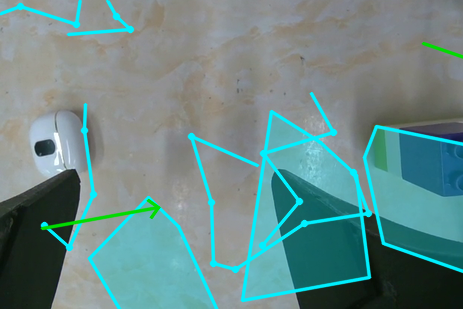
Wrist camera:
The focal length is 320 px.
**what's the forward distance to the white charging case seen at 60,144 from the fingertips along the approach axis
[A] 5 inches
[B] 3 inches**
B

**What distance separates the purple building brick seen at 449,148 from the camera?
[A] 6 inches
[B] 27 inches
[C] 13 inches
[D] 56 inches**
A

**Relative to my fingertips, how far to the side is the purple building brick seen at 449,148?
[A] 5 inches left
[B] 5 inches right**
B

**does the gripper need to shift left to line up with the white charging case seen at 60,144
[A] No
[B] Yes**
B

